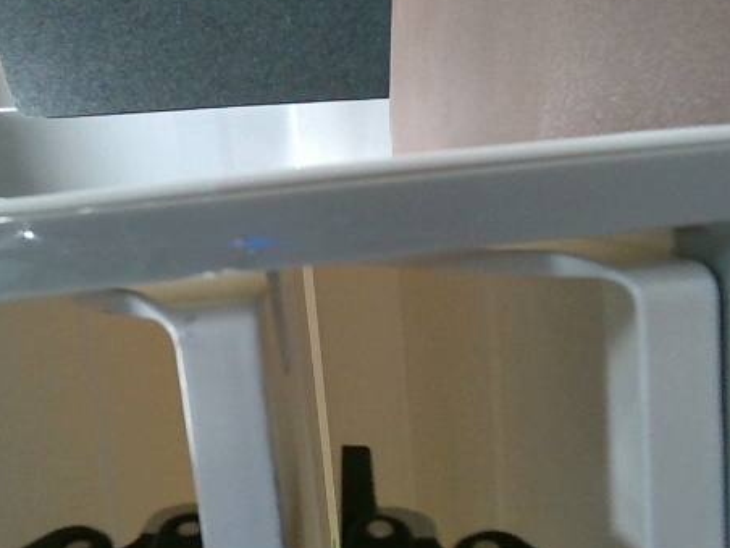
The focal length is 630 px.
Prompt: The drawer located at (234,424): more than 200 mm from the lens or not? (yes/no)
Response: no

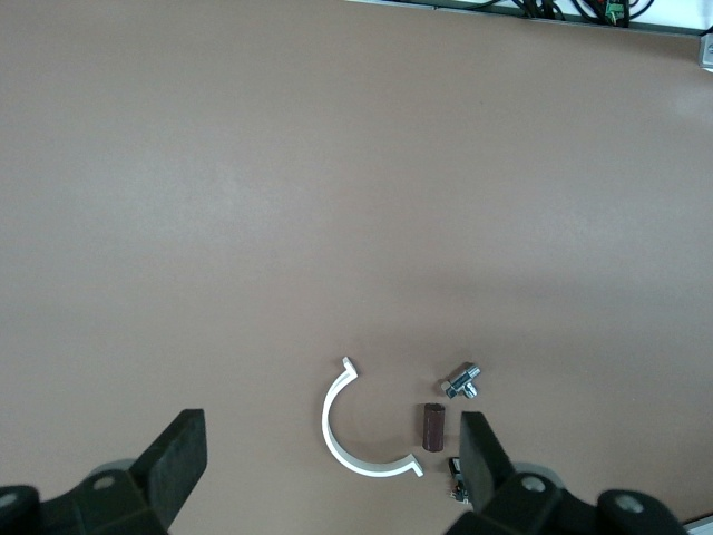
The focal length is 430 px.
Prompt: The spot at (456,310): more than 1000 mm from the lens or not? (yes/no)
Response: no

